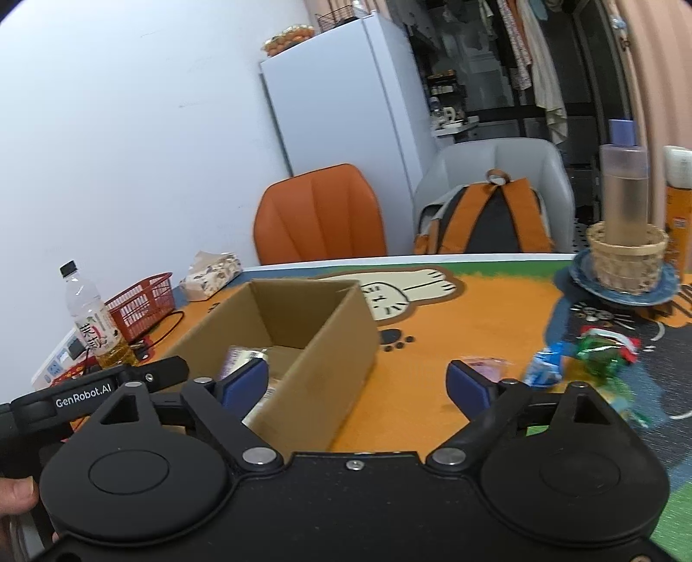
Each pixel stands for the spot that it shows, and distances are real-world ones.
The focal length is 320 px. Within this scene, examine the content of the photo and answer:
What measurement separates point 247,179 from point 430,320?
3.235 ft

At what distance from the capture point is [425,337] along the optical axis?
0.375 m

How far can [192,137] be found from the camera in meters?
0.905

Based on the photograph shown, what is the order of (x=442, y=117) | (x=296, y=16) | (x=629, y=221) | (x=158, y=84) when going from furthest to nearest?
(x=442, y=117)
(x=296, y=16)
(x=158, y=84)
(x=629, y=221)

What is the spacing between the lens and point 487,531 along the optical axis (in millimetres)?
36

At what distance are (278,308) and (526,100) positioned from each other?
3192 mm

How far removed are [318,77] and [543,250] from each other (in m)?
0.987

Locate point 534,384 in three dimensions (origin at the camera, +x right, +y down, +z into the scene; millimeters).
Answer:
(153, 85, 236)

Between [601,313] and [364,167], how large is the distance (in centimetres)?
101.2

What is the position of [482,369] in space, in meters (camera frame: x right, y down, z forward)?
(0.115, 0.076, 0.269)

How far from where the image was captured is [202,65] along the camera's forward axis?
88.0 cm

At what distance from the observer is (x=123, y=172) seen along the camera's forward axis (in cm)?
70.9

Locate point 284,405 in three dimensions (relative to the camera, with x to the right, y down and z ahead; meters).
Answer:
(-0.048, 0.082, 0.206)

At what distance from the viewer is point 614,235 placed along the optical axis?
281 mm

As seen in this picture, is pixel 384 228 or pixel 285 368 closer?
pixel 285 368

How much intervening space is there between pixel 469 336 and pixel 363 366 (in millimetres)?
135

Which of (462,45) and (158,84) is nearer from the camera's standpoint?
(158,84)

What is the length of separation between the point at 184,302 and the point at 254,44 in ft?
3.787

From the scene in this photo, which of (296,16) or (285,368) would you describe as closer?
(285,368)

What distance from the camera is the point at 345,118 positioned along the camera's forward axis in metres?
1.090

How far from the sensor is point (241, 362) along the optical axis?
12.06 inches

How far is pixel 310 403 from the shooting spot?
8.99 inches

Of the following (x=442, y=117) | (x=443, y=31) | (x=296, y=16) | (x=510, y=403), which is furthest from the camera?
(x=443, y=31)
